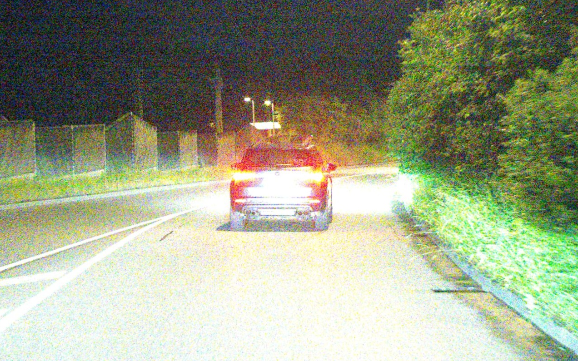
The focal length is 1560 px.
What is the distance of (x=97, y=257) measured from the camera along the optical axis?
22.1 metres

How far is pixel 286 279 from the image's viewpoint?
18636mm

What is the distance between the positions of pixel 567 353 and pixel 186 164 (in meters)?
51.3

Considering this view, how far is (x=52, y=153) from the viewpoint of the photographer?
4457 cm

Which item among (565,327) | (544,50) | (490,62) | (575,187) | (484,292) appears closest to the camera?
(575,187)

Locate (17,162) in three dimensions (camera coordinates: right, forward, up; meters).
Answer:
(-7.21, 41.26, 0.47)

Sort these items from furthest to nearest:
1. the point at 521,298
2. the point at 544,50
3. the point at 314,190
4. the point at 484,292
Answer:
the point at 314,190, the point at 544,50, the point at 484,292, the point at 521,298

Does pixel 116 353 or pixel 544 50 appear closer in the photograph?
pixel 116 353

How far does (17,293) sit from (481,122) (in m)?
9.83

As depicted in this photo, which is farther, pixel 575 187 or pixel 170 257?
pixel 170 257

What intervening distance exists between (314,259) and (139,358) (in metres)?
10.6

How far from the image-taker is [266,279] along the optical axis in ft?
61.4

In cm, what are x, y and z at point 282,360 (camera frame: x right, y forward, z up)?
(-4, 1139, -131)

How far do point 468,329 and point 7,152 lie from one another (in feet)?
93.6

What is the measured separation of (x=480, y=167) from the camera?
73.8ft

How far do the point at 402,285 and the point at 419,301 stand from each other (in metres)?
2.11

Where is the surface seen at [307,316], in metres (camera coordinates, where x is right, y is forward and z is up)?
(0.17, 14.59, -1.27)

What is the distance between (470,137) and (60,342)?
41.2 feet

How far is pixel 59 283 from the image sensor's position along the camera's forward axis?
17.9m

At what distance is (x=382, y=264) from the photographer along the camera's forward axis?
2080 cm

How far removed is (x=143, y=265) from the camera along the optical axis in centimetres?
2038

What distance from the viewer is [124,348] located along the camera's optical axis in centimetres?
1210
